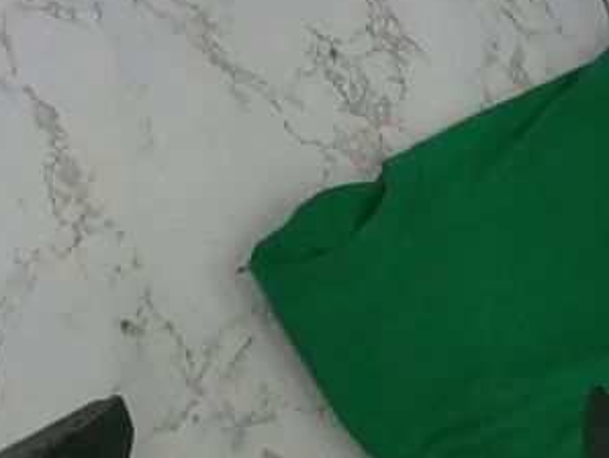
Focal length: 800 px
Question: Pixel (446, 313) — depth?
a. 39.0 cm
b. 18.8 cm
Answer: a

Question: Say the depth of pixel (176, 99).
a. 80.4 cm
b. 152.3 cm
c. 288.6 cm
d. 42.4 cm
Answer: d

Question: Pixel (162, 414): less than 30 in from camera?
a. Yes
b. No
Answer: a

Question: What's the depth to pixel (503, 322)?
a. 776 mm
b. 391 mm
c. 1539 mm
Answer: b

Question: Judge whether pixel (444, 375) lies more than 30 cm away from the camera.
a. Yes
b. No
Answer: a

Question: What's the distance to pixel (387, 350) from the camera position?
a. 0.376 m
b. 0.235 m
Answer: a

